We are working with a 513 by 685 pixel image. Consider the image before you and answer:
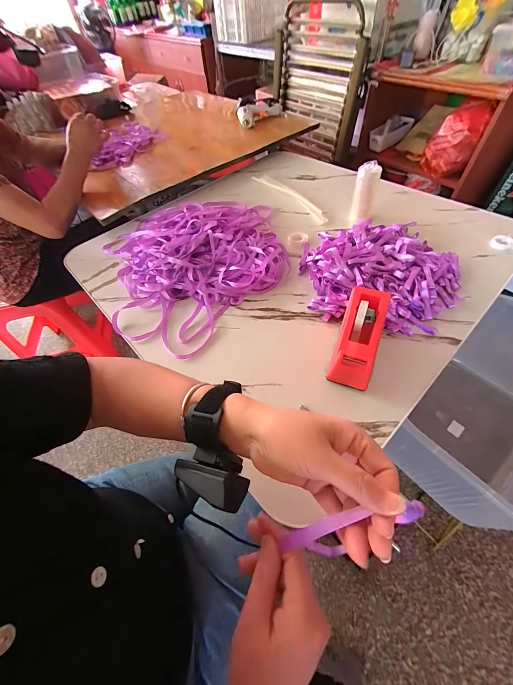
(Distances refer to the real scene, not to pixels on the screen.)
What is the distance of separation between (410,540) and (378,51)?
212.3 cm

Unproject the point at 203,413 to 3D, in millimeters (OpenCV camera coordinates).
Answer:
(-45, 60, 222)

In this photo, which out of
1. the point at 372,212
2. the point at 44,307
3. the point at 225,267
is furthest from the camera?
the point at 44,307

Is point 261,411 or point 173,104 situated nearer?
point 261,411

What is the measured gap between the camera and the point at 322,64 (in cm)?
150.9

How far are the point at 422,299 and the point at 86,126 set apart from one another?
37.13 inches

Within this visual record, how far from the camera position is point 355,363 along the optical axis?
355 millimetres

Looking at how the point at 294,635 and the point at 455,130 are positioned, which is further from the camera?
the point at 455,130

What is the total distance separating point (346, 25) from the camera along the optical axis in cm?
125.5

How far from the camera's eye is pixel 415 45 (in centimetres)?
120.3

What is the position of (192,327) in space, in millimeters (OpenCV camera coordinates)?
(-121, -28, 495)

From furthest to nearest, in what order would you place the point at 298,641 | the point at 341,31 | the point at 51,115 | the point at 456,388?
1. the point at 341,31
2. the point at 51,115
3. the point at 456,388
4. the point at 298,641

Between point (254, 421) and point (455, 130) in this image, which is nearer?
point (254, 421)

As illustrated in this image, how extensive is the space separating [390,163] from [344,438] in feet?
6.20

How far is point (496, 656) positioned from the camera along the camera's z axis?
0.72m

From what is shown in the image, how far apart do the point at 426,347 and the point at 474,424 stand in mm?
491

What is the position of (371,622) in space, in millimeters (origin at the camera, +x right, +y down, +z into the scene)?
(332, 809, 761)

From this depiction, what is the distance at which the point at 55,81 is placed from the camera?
1247mm

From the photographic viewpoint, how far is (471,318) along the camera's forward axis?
1.486 feet

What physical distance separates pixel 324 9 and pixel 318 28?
85mm

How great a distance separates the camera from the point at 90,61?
4.740ft

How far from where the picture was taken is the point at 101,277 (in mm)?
607

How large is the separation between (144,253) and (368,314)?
475 mm
